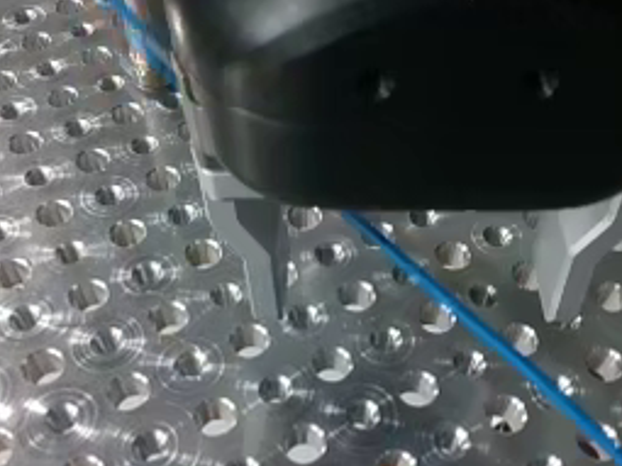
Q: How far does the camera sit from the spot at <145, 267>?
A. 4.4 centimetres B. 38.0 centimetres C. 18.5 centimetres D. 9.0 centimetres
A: C.
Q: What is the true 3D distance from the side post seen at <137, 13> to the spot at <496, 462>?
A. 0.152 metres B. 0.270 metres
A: A.
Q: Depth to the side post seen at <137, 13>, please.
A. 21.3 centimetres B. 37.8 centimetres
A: A.
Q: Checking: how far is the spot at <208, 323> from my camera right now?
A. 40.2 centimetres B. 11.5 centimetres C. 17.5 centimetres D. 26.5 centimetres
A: C.
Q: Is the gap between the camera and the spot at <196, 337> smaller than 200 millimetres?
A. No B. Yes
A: B.
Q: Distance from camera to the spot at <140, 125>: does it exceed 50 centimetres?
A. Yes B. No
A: B.
